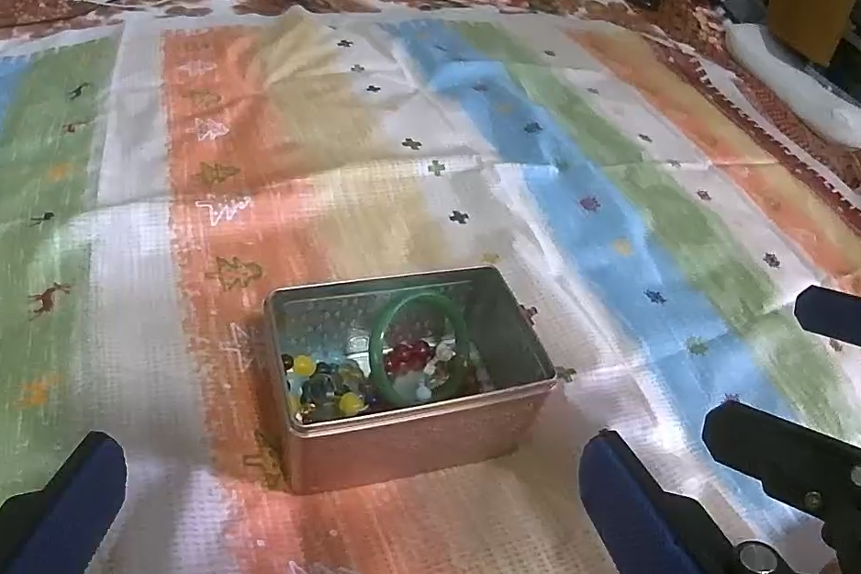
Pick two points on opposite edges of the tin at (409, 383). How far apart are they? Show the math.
Physical span ≈ 11.2 cm
Endpoints: (390, 277), (426, 472)
Span in the image = √((426 - 390)² + (472 - 277)²) = 198 px
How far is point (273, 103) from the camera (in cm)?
57.0
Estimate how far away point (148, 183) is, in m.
0.462
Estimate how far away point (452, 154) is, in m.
0.528
